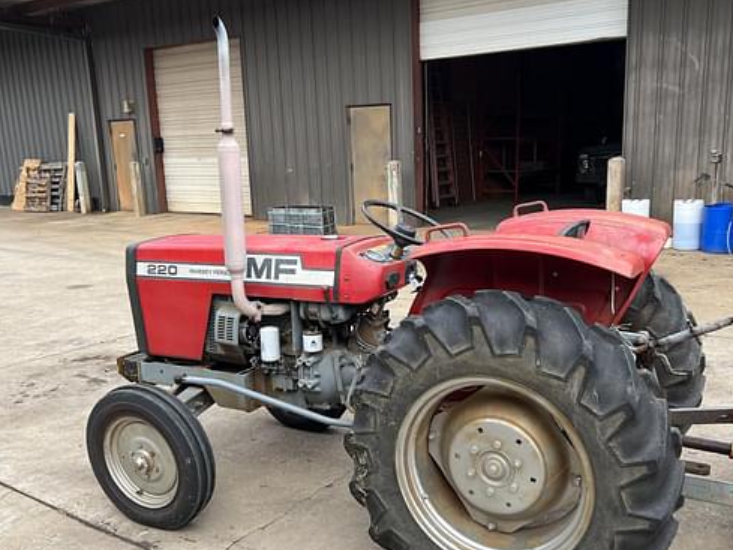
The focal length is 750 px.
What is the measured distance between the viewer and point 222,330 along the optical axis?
3041 millimetres

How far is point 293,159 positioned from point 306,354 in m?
10.7

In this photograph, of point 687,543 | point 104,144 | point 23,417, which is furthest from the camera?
point 104,144

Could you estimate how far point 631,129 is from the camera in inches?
380

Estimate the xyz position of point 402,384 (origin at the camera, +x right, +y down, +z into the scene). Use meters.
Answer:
(0.10, 0.31, 2.13)

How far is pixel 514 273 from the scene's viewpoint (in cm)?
242

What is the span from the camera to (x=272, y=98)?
13248 mm

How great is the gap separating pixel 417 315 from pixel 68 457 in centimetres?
215

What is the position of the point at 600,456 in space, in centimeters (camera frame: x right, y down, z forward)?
(60, 47, 187)

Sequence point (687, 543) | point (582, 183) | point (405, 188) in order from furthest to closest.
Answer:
point (582, 183) → point (405, 188) → point (687, 543)

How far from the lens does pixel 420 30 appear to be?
1144 centimetres

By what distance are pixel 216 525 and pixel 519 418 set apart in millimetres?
1352

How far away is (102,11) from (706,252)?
501 inches

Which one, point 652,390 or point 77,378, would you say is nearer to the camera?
point 652,390

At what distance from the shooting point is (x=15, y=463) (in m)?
3.52

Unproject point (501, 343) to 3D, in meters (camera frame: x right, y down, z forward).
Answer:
(0.36, 0.18, 1.97)

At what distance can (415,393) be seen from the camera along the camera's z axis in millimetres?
2116

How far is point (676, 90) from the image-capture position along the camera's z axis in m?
9.23

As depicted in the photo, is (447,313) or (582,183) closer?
(447,313)

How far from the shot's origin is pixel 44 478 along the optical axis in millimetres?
3343

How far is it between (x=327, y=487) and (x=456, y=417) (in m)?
1.08

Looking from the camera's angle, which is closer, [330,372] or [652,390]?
[652,390]

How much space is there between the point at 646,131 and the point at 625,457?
8.56m
